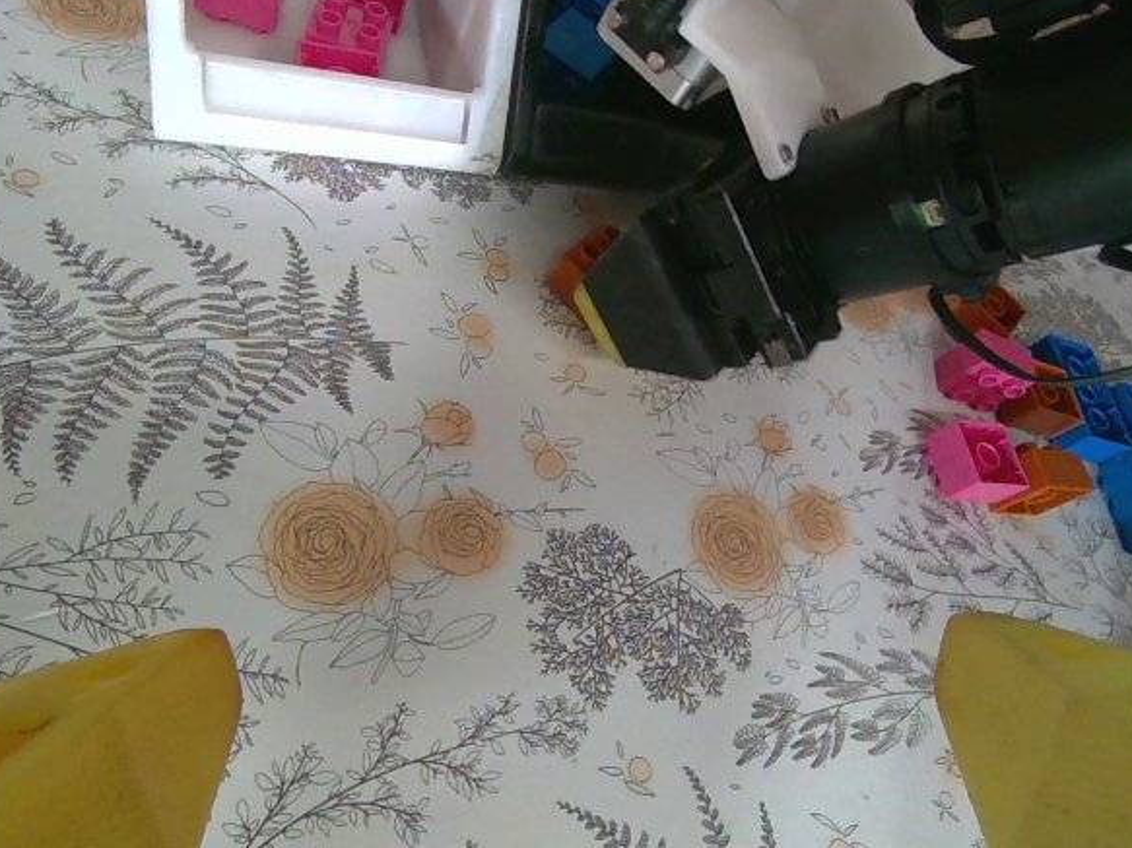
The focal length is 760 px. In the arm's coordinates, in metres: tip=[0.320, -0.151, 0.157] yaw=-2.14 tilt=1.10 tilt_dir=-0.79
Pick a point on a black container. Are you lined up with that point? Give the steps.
Black container: at (585, 130)
Going straight down, the gripper lands at: (381, 791)
Error right in the image ≈ 0.041 m
Error up in the image ≈ 0.231 m
Image right, in the arm's axes = (cos(yaw), sin(yaw)) = (cos(-2.14), sin(-2.14)) = (-0.539, -0.842)
Image up, in the arm's axes = (-sin(yaw), cos(yaw)) = (0.842, -0.539)
Move = error right × image right + error up × image up = 0.041 × (-0.539, -0.842) + 0.231 × (0.842, -0.539) = (0.172, -0.159) m
Target = tip + move = (0.320, -0.151) + (0.172, -0.159) = (0.492, -0.310) m
Length of the move = √(0.172² + (-0.159)²) = 0.234 m
Lined up (within 0.02 m)? 0.234 ≥ 0.02, so no
